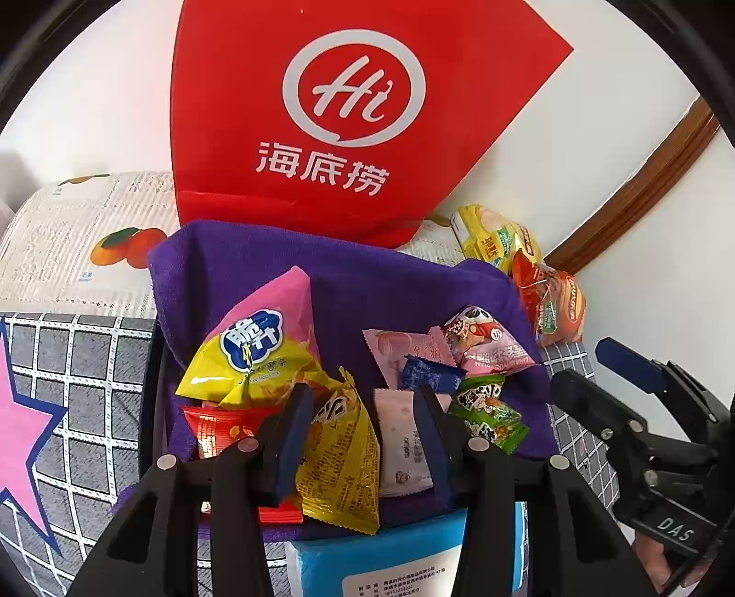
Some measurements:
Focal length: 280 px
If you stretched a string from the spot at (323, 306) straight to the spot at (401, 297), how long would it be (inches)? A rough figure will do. Straight line: 3in.
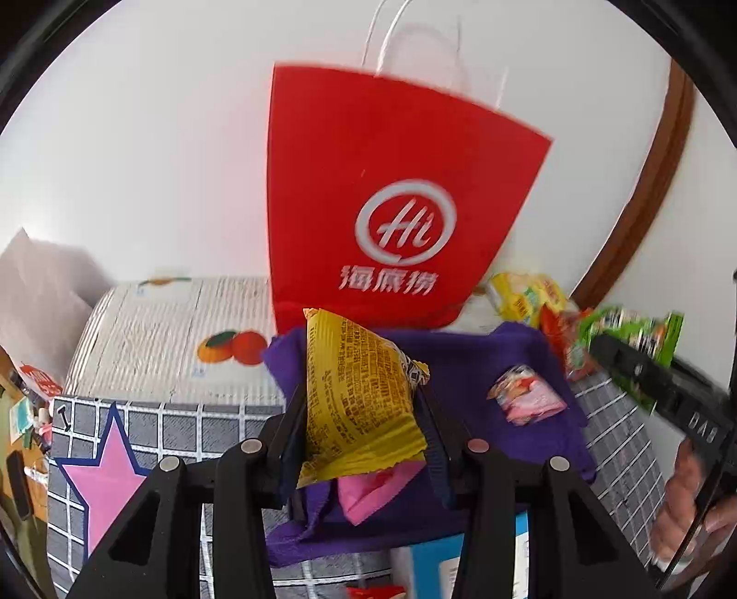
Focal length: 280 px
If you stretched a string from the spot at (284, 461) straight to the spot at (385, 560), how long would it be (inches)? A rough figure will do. Straight line: 8in.
